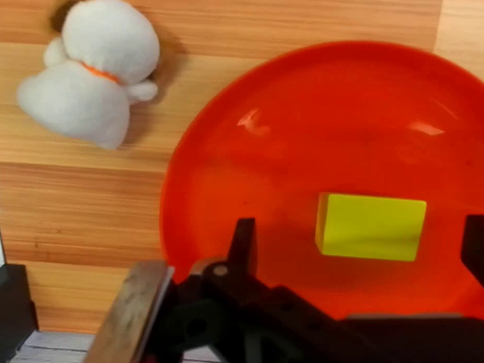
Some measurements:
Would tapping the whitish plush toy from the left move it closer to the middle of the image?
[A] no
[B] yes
B
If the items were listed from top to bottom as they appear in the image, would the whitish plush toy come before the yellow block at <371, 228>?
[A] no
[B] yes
B
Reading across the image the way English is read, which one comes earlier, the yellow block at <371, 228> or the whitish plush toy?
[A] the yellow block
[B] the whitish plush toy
B
